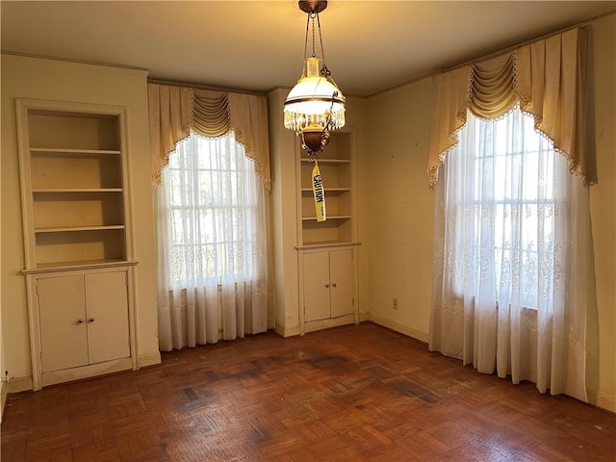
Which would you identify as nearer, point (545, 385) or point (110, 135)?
point (545, 385)

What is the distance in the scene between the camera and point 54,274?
3555 mm

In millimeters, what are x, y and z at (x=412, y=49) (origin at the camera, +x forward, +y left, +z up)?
(3455, -800, 1390)

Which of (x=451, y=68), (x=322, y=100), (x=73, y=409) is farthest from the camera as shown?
(x=451, y=68)

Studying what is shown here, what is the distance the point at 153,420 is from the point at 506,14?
346 centimetres

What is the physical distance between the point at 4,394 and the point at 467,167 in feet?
13.0

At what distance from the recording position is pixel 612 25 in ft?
9.35

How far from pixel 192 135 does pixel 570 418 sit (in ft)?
12.4

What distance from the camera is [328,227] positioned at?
5.26 m

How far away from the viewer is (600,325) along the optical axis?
2994 millimetres

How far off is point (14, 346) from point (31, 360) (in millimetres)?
158

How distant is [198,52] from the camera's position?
342 cm

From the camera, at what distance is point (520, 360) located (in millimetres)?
3422

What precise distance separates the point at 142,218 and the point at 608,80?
360cm

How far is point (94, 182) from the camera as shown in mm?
3984

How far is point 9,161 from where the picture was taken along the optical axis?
133 inches

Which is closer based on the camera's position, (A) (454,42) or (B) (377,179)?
(A) (454,42)

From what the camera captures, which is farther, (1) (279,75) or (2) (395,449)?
(1) (279,75)

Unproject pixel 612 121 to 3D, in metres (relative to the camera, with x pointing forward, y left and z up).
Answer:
(2.87, -1.94, 0.70)

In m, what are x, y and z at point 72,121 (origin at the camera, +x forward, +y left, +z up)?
(3.87, 2.02, 0.94)

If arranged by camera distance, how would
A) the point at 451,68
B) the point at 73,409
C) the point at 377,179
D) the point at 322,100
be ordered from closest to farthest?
the point at 322,100 → the point at 73,409 → the point at 451,68 → the point at 377,179

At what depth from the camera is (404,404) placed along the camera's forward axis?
314 centimetres

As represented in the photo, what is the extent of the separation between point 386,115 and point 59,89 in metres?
3.05
